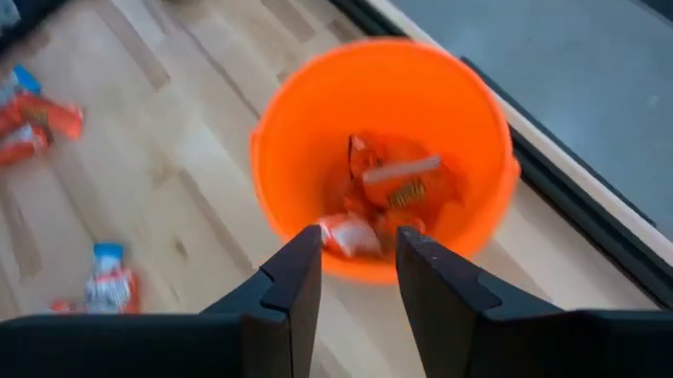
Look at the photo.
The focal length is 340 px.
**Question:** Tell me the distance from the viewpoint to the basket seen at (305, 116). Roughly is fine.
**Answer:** Along the camera's viewing axis, the basket seen at (305, 116) is 239 millimeters out.

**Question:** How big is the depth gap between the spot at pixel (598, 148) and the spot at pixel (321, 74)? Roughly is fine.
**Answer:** The extra depth of the spot at pixel (598, 148) over the spot at pixel (321, 74) is 860 millimeters.

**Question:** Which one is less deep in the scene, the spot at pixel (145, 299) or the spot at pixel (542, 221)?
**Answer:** Checking the spot at pixel (145, 299) against the spot at pixel (542, 221), the one with less depth is the spot at pixel (542, 221).

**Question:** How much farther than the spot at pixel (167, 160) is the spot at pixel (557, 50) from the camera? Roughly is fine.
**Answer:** The spot at pixel (557, 50) is more remote from the camera than the spot at pixel (167, 160) by 830 millimeters.

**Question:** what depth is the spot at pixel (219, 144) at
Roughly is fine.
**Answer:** The estimated depth of the spot at pixel (219, 144) from the camera is 347 millimeters.

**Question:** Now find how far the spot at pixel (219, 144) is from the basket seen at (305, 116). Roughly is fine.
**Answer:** The segment joining the basket seen at (305, 116) and the spot at pixel (219, 144) has a length of 146 millimeters.

